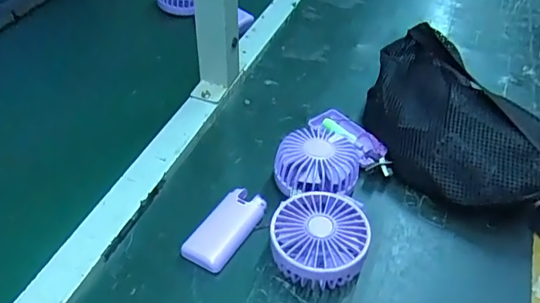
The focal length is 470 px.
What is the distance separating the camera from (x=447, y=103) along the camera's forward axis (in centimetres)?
49.8

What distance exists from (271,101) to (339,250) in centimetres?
28.0

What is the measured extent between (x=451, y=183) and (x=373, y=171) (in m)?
0.086

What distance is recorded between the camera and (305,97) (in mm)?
642

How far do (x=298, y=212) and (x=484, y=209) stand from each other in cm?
19.1

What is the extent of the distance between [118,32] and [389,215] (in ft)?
2.844

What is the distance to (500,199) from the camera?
1.462 feet

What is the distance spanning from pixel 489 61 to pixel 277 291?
49.2 cm

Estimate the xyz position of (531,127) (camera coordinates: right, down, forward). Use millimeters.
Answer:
(251, -23, 456)

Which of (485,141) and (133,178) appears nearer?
(485,141)

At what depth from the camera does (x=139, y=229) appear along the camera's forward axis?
0.468 meters

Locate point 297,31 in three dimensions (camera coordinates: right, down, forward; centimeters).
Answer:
(4.3, -18.7, 73.9)

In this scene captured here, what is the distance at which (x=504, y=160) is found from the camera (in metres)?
0.452

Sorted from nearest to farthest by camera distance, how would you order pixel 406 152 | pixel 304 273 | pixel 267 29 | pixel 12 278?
pixel 304 273 < pixel 406 152 < pixel 12 278 < pixel 267 29

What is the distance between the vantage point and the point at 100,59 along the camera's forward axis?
1.177 m

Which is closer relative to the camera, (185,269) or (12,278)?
(185,269)

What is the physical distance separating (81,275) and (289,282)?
18.5 cm

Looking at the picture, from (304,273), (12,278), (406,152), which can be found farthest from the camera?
(12,278)

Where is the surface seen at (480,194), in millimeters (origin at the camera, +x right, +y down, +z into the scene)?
(201, 41, 453)

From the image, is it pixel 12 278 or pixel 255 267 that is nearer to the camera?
pixel 255 267

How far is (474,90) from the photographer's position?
0.509 meters

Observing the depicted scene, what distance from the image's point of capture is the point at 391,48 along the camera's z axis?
606 mm

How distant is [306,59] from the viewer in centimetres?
69.9
